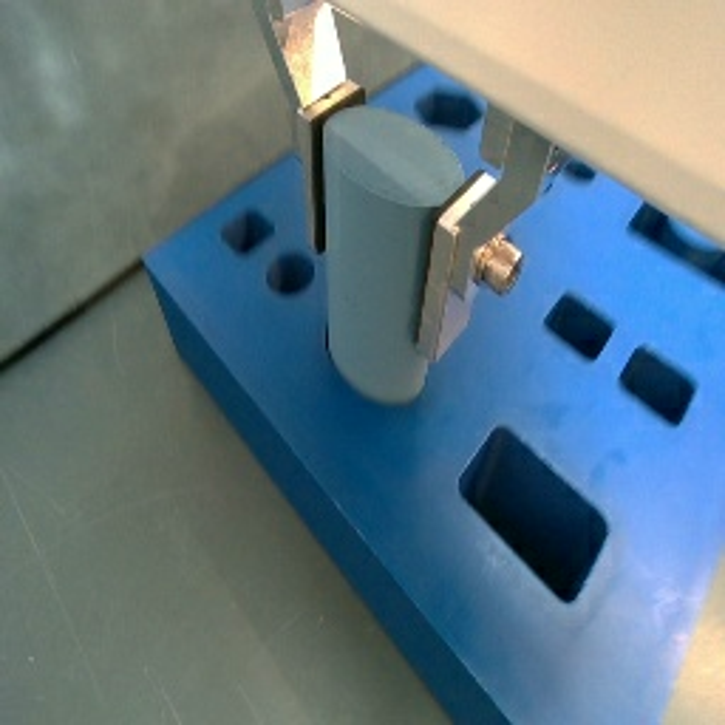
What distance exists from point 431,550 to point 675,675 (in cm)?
6.8

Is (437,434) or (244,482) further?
(244,482)

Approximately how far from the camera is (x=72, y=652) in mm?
170

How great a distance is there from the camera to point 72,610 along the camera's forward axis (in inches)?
6.97

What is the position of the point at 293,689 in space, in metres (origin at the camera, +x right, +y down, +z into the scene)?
(-0.022, 0.090, 0.162)

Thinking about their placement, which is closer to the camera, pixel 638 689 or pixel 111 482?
pixel 638 689

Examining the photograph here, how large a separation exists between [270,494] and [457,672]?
101 millimetres

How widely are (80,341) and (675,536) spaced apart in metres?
0.282

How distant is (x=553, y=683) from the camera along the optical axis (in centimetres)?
11.8

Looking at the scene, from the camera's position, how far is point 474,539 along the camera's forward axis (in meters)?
0.138

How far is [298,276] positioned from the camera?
21.0 centimetres

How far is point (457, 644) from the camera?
0.407ft

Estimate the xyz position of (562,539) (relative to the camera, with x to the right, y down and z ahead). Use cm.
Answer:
(7.6, 4.8, 16.2)

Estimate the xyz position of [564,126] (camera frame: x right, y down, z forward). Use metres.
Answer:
(0.032, -0.027, 0.067)

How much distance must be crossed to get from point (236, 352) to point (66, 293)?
0.469 ft

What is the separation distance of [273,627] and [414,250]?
123 mm

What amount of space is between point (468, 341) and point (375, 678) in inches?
4.04

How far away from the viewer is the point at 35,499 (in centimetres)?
20.1

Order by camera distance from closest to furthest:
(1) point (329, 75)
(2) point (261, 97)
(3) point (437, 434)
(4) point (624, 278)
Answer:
(1) point (329, 75)
(3) point (437, 434)
(4) point (624, 278)
(2) point (261, 97)

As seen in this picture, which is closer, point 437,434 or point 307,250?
point 437,434

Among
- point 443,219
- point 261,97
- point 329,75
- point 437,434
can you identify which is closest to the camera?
point 443,219

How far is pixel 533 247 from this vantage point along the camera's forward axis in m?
0.204

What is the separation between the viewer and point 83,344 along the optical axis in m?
0.247
